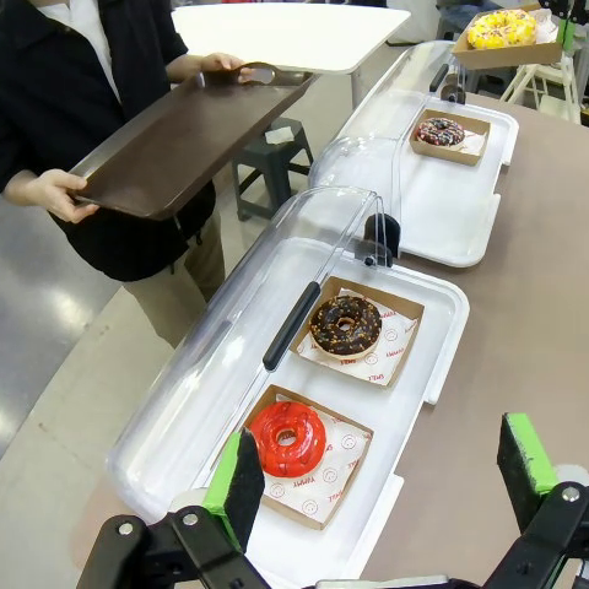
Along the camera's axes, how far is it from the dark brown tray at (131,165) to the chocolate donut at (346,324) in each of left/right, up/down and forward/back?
Right: 28.0 cm, down: 20.8 cm, forward: 8.2 cm.

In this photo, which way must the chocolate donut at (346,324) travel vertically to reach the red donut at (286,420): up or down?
Down.

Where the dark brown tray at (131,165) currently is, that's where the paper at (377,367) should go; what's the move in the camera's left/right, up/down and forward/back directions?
Left: 31.8 cm, up: 26.2 cm, back: 4.8 cm.

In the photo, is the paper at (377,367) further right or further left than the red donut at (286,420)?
Right.

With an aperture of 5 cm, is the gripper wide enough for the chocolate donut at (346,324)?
No.

